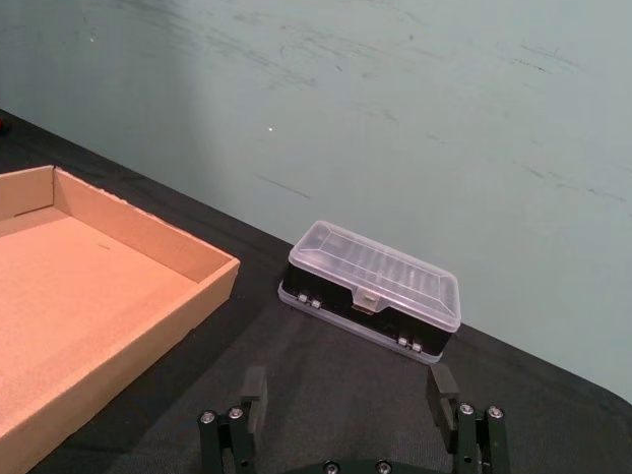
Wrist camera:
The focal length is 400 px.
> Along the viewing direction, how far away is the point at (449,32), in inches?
22.4 in
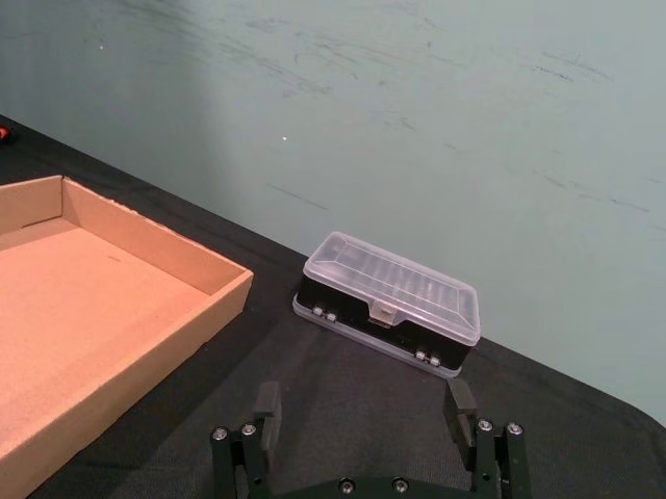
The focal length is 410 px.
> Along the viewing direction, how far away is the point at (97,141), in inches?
33.8 in
